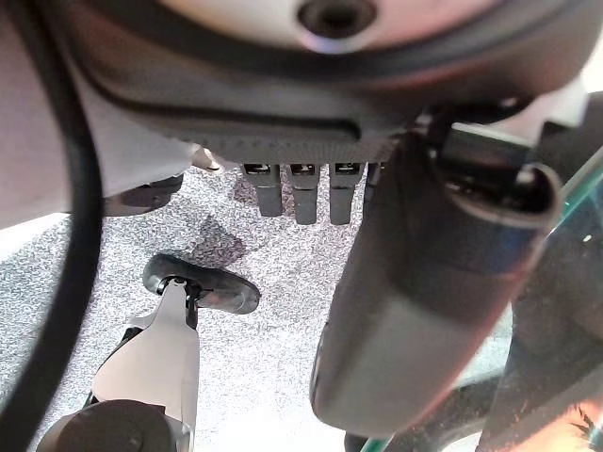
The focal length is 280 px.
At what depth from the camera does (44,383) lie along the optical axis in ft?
0.204

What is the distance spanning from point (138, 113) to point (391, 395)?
0.093 m

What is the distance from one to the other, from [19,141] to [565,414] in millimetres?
282

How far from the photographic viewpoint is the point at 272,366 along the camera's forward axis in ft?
2.043

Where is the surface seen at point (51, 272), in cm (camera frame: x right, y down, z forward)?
(-45.5, 6.1, 48.6)

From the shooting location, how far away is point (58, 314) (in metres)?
0.048

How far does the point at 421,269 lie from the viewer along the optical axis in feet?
0.198

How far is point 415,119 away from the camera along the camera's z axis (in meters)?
0.060

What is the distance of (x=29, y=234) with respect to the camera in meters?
0.468

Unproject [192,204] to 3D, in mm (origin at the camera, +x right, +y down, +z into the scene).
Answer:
(-212, -55, 487)

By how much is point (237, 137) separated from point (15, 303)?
2.218 ft

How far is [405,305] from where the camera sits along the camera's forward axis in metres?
0.064

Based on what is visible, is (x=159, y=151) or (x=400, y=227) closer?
(x=400, y=227)

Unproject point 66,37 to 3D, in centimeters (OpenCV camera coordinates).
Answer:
(-4.2, -3.4, 4.7)

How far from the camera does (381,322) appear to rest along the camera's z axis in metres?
0.069

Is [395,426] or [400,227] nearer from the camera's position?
[400,227]

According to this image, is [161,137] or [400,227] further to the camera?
[161,137]

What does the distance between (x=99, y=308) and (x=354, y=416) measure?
1.957 ft

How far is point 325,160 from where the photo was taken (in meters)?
0.083

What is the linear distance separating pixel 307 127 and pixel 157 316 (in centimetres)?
38.1

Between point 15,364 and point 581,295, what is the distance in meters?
0.845

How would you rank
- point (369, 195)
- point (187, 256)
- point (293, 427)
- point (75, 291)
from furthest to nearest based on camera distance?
point (293, 427) → point (187, 256) → point (369, 195) → point (75, 291)

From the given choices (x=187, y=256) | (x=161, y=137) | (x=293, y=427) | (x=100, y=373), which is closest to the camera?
(x=161, y=137)
